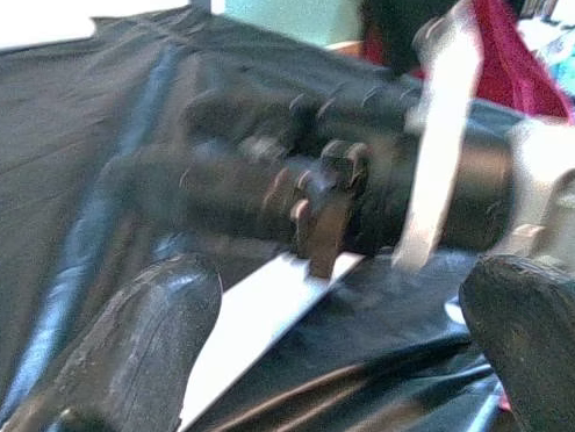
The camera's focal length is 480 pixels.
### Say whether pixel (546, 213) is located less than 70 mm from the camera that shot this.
no

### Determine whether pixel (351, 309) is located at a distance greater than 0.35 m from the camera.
no

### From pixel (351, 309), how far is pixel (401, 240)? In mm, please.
about 130 mm

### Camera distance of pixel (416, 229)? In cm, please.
about 13.8 cm

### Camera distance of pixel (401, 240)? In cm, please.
about 14.5 cm

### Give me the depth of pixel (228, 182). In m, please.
about 0.127 m

